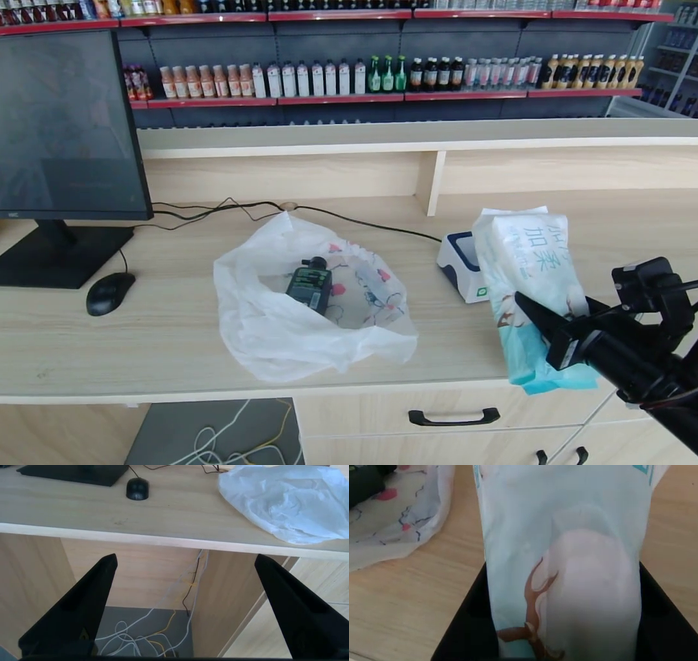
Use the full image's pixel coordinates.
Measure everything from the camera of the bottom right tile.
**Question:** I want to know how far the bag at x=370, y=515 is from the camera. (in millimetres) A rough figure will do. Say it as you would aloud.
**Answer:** two hundred sixty-five millimetres

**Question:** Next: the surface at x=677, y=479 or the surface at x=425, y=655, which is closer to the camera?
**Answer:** the surface at x=425, y=655

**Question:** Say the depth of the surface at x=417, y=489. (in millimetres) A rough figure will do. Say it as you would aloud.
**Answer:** two hundred ninety-two millimetres

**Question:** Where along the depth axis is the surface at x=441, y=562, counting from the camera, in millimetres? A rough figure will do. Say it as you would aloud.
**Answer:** two hundred fourteen millimetres

